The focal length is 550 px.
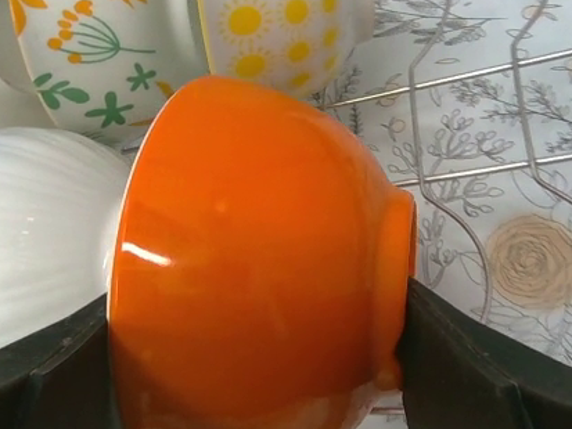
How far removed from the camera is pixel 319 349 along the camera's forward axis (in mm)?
113

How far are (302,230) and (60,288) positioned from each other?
8.2 centimetres

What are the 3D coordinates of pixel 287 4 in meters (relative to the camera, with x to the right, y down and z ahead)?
(0.000, -0.066, 0.172)

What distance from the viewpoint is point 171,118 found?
125 mm

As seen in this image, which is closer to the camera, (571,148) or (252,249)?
(252,249)

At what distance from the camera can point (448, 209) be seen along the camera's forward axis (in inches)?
9.58

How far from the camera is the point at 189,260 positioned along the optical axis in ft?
0.352

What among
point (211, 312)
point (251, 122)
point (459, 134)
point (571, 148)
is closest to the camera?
point (211, 312)

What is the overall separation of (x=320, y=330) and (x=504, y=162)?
0.161 metres

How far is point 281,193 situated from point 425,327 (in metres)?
0.041

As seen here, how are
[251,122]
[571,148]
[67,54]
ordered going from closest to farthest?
[251,122], [67,54], [571,148]

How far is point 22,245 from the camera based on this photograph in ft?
0.508

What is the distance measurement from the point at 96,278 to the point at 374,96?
6.85 inches

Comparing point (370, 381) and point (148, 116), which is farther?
point (148, 116)

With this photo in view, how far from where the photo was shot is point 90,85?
0.207m

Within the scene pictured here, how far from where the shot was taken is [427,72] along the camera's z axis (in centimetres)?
27.0

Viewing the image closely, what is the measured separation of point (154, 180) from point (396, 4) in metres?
0.224

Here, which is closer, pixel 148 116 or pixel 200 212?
pixel 200 212

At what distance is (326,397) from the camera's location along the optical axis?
11.7cm

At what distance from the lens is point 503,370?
83 millimetres

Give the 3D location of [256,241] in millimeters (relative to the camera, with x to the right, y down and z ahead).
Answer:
(-6, 5, 111)

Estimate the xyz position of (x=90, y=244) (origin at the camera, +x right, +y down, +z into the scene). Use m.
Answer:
(-0.059, 0.009, 0.163)

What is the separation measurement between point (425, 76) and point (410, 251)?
16.4 cm
